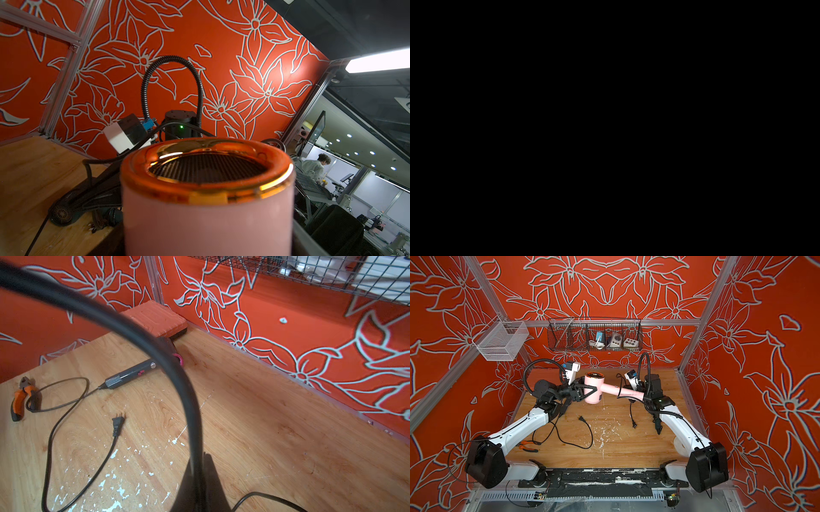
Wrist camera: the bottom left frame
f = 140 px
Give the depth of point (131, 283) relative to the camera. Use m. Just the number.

0.641

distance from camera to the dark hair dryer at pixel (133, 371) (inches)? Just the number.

17.2

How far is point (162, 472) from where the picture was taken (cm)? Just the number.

30.9

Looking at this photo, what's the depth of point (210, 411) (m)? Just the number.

0.393

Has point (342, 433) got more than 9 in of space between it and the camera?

Yes.

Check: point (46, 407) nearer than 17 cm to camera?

No.

